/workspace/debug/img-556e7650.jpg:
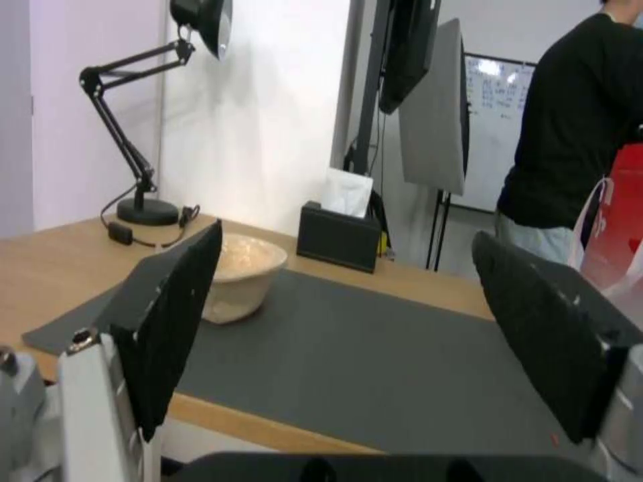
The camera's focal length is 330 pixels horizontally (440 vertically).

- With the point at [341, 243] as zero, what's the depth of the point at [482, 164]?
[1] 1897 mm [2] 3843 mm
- 1
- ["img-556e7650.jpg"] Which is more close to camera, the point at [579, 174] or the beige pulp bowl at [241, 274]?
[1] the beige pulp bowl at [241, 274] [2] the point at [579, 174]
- 1
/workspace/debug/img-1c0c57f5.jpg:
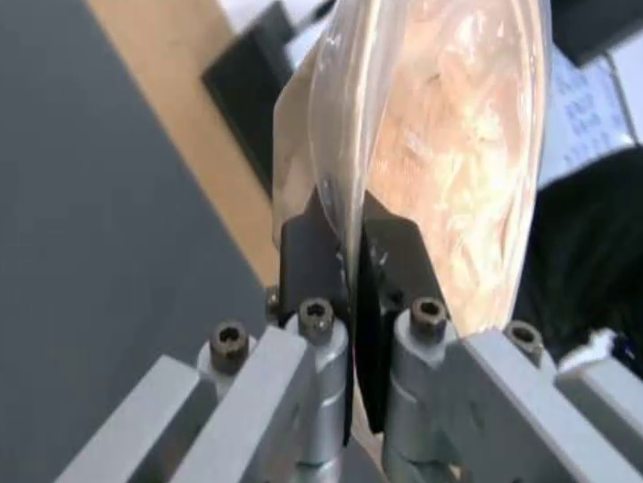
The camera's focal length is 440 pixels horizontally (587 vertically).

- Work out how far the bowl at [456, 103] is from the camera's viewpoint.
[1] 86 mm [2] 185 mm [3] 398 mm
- 2
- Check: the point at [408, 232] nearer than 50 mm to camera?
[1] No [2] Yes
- 1
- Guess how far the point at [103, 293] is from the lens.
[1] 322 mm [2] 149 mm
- 1
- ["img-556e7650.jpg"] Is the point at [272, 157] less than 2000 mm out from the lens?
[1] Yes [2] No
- 1
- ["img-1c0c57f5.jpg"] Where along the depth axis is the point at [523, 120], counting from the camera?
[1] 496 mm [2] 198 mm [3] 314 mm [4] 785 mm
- 2
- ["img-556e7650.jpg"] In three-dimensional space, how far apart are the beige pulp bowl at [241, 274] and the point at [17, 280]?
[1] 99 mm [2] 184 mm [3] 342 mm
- 3
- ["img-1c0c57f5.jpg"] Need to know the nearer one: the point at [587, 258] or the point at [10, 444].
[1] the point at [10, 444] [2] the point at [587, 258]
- 1
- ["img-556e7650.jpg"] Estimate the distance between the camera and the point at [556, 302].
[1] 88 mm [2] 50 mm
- 1
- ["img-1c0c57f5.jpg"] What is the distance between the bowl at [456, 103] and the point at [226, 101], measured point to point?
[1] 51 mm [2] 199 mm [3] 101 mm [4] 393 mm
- 4
